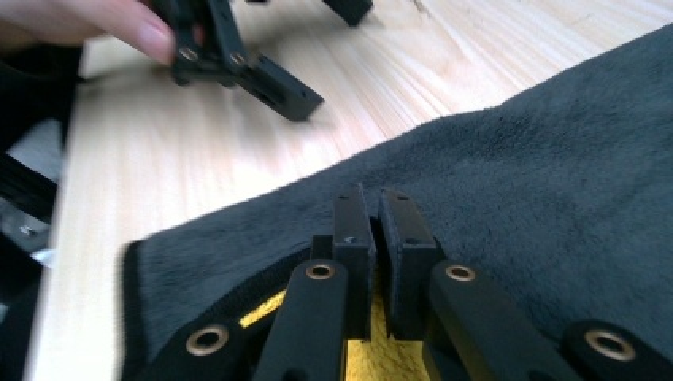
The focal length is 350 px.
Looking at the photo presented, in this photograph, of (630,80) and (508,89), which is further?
(508,89)

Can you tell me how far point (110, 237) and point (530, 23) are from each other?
27.3 centimetres

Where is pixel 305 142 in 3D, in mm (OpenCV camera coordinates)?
(-17, -27, 192)

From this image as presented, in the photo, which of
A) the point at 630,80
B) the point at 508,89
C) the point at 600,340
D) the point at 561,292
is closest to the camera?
the point at 600,340

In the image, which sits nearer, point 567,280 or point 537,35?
point 567,280

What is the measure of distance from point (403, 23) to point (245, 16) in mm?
137

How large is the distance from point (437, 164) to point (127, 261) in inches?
5.93

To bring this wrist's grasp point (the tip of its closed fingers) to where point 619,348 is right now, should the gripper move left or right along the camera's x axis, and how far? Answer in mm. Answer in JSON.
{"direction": "right", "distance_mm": 35}

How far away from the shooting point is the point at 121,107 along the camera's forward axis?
251mm

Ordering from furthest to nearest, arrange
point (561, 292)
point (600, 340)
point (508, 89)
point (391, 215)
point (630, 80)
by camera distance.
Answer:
point (508, 89) → point (630, 80) → point (561, 292) → point (391, 215) → point (600, 340)

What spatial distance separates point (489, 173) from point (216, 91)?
0.600 ft

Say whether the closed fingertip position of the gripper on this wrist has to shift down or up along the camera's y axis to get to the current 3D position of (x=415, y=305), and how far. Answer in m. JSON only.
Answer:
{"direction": "down", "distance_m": 0.019}

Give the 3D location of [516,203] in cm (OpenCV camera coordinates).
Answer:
(7.4, 0.6, 14.2)

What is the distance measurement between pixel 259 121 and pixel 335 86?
0.169ft

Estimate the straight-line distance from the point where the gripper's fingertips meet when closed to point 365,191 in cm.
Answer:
4.4

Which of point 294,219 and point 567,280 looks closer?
point 567,280

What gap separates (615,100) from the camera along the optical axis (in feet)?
0.495

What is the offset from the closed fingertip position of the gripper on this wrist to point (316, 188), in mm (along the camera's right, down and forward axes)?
(-18, -8, 52)

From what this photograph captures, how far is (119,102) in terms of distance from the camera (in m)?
0.256

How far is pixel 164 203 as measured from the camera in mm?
189

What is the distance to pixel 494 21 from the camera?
218mm

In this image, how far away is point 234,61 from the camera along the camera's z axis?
16.9cm

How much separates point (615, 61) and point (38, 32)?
31.1cm

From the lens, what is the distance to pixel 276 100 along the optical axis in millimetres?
185

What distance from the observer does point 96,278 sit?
0.170 m

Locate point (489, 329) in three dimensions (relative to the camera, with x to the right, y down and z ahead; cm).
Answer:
(2.4, 2.2, 5.4)

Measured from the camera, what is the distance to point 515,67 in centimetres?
19.2
